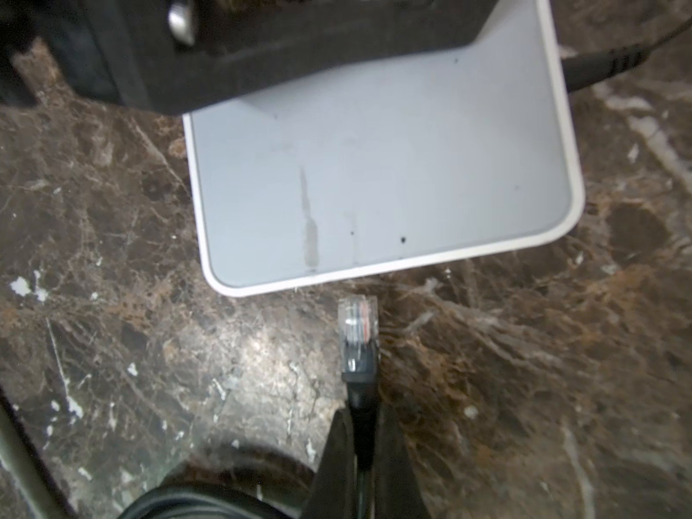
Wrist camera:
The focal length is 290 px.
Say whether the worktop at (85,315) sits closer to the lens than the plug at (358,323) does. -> no
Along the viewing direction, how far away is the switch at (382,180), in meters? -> I'd say 0.078m.
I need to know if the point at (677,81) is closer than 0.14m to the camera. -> yes
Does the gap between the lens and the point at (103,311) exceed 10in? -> no
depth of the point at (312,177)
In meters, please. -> It's 0.083m away.
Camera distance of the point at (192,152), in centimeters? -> Approximately 9.2cm.
